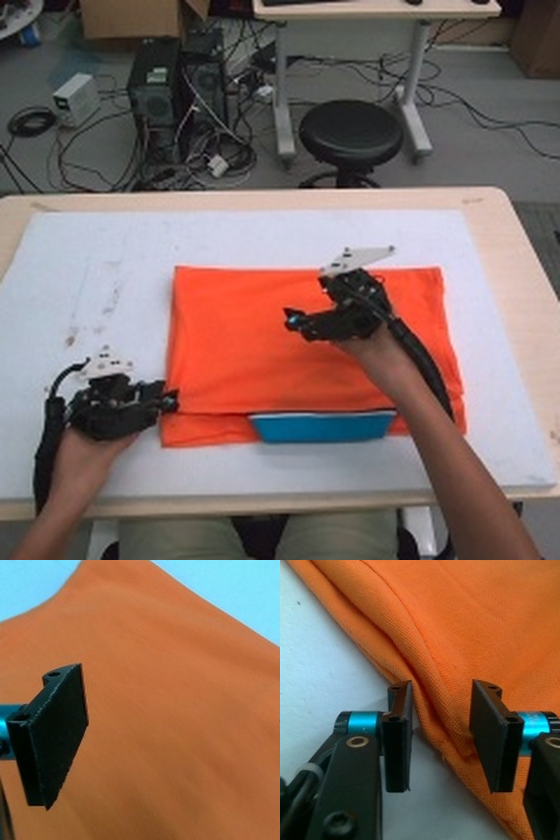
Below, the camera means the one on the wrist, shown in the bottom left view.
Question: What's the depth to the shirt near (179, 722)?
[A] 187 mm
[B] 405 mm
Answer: [A]

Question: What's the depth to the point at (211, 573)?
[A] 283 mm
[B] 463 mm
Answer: [A]

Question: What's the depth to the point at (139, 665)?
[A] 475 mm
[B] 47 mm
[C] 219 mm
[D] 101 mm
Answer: [C]

